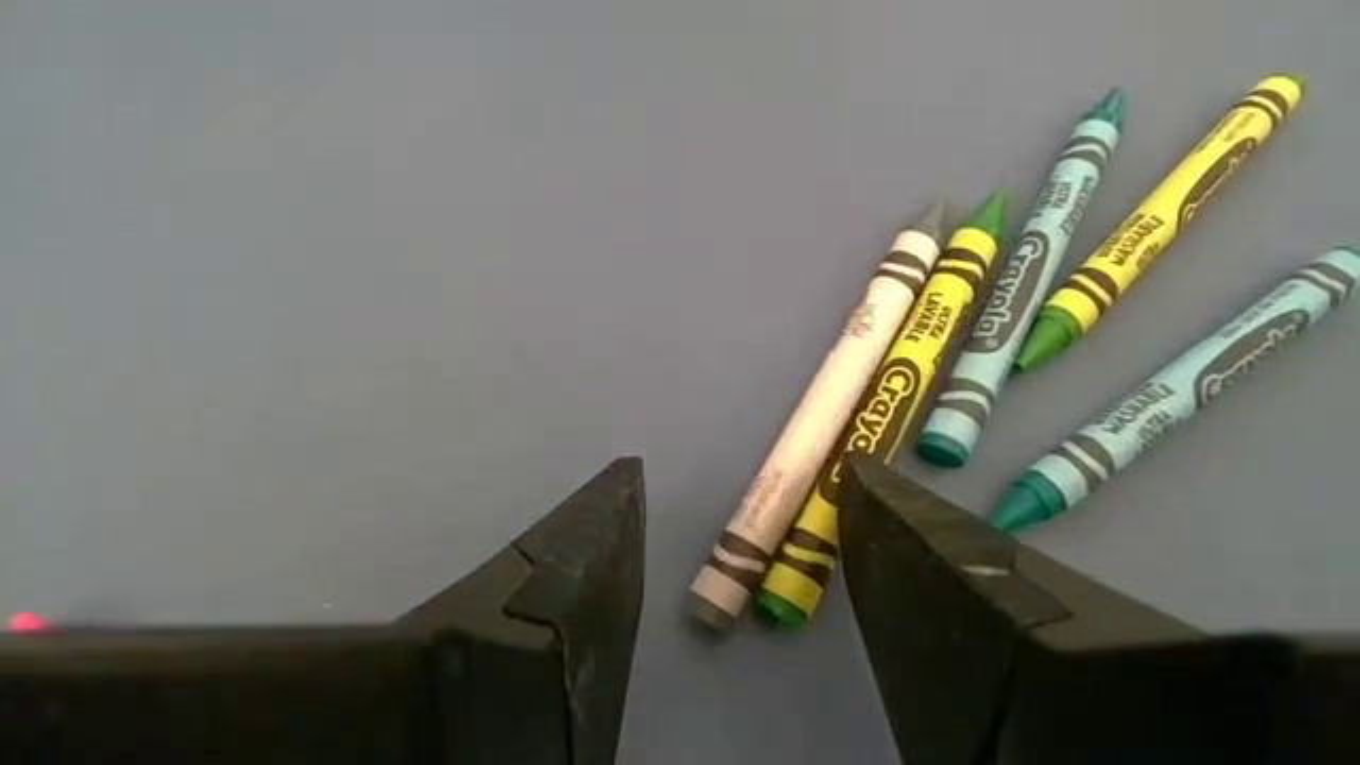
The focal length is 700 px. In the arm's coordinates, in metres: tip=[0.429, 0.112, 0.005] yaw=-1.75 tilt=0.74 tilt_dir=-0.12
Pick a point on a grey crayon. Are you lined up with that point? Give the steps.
Grey crayon: pixel (819, 434)
Where the gripper would land if lowered vertically: (745, 500)
Offset right in the image ≈ 0.012 m
Offset up in the image ≈ 0.010 m
Image right, in the arm's axes = (cos(yaw), sin(yaw)) = (cos(-1.75), sin(-1.75)) = (-0.178, -0.984)
Image up, in the arm's axes = (-sin(yaw), cos(yaw)) = (0.984, -0.178)
Move = offset right × image right + offset up × image up = 0.012 × (-0.178, -0.984) + 0.010 × (0.984, -0.178) = (0.008, -0.014) m
Target = tip + move = (0.429, 0.112) + (0.008, -0.014) = (0.437, 0.098) m
Distance to move = √(0.008² + (-0.014)²) = 0.016 m
Lined up (within 0.02 m)? 0.016 < 0.02, so yes
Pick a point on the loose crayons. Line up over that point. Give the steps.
Loose crayons: pixel (999, 319)
Where the gripper would land if lowered vertically: (745, 500)
Offset right in the image ≈ 0.048 m
Offset up in the image ≈ 0.034 m
Image right, in the arm's axes = (cos(yaw), sin(yaw)) = (cos(-1.75), sin(-1.75)) = (-0.178, -0.984)
Image up, in the arm's axes = (-sin(yaw), cos(yaw)) = (0.984, -0.178)
Move = offset right × image right + offset up × image up = 0.048 × (-0.178, -0.984) + 0.034 × (0.984, -0.178) = (0.025, -0.053) m
Target = tip + move = (0.429, 0.112) + (0.025, -0.053) = (0.454, 0.059) m
Distance to move = √(0.025² + (-0.053)²) = 0.059 m
Lined up before the move (within 0.02 m)? 0.059 ≥ 0.02, so no
